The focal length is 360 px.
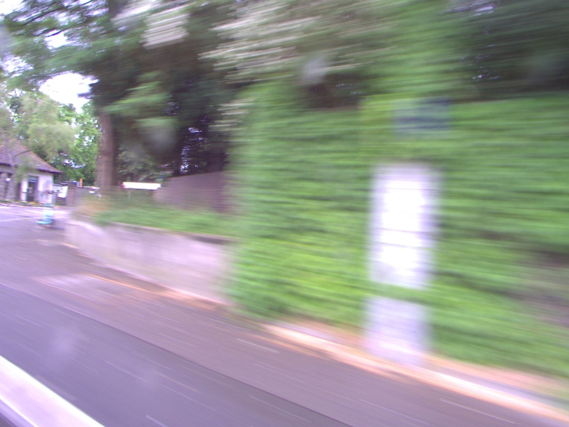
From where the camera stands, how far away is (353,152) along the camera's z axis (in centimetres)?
446

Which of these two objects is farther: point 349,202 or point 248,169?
point 248,169

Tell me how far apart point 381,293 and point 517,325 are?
1.32 metres

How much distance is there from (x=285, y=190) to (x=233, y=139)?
336 centimetres

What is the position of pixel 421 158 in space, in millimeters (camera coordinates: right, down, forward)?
(1406, -547, 3790)

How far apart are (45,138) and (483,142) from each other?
3022 centimetres

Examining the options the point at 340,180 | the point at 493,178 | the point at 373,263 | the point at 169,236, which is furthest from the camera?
the point at 169,236

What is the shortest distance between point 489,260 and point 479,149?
3.54ft

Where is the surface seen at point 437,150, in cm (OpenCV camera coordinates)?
(159, -63, 384)

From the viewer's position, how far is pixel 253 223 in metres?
4.64

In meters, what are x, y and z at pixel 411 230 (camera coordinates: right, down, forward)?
(1.33, 0.17, 3.82)

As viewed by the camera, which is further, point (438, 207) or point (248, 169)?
point (248, 169)

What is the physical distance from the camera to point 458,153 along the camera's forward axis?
3.84m

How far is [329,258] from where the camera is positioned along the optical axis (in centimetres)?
441

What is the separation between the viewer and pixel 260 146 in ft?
15.6

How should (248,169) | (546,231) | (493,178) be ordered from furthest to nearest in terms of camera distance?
(248,169)
(493,178)
(546,231)

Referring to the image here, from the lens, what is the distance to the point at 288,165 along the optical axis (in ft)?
15.3

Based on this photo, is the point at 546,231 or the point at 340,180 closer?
the point at 546,231

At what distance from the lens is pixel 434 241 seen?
13.5ft

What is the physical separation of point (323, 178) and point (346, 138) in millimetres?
546

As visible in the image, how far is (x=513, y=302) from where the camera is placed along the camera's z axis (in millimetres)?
3712

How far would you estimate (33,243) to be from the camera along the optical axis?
29.1 feet

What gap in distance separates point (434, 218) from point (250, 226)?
2.18 metres
